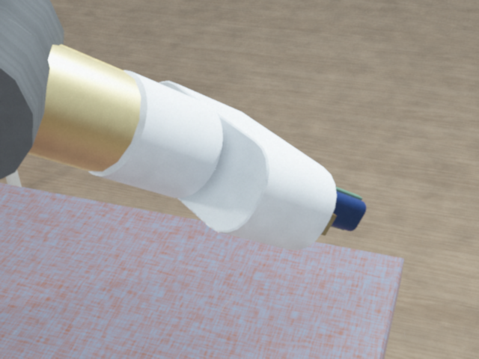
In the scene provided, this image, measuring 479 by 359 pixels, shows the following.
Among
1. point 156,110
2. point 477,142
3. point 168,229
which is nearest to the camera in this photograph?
point 156,110

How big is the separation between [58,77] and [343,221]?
0.721ft

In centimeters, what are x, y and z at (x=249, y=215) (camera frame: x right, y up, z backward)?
(0.5, -1.7, -35.2)

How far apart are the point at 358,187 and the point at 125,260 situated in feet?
3.77

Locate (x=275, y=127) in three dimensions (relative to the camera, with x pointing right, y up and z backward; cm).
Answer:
(9.3, 13.6, -192.0)

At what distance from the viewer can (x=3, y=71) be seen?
0.857 ft

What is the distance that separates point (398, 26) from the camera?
7.817ft

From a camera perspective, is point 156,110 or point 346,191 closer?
point 156,110

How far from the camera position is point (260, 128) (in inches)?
16.64

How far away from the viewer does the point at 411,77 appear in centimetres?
211.0

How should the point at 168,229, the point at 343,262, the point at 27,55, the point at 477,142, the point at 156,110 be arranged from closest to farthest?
1. the point at 27,55
2. the point at 156,110
3. the point at 343,262
4. the point at 168,229
5. the point at 477,142

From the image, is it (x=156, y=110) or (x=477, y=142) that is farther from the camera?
(x=477, y=142)

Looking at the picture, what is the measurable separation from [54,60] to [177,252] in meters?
0.34

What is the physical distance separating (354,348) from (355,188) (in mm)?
1184

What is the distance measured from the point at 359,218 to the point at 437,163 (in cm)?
136.2

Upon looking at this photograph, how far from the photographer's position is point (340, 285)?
0.58m

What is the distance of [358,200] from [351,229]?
0.02 metres

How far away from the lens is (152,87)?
346 millimetres

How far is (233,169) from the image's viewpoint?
36.6cm

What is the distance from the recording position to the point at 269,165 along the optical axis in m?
0.35

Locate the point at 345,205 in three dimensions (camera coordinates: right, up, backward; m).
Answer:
(0.065, -0.016, -0.451)

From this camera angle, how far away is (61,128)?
0.31 metres

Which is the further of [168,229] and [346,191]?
[168,229]
